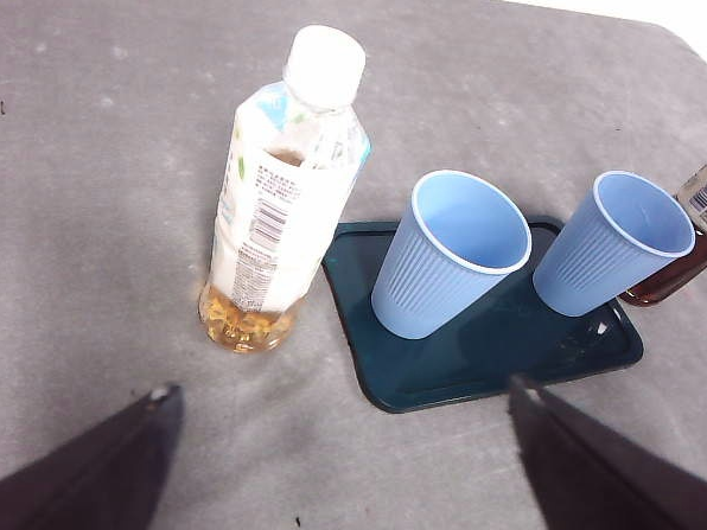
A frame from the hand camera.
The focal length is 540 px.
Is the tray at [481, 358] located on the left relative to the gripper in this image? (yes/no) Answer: no
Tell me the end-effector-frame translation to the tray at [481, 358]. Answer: You'd move 0.100 metres right, 0.137 metres down and 0.252 metres forward.
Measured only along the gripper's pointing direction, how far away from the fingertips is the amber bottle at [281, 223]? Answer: 0.140 metres forward.
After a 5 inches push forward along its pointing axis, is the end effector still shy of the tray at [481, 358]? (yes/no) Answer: yes
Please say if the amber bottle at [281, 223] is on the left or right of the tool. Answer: I'd say left.
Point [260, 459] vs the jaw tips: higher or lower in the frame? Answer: Point [260, 459] is lower in the frame.
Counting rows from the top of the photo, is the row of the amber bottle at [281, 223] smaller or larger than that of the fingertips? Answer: The row number is smaller for the amber bottle at [281, 223].
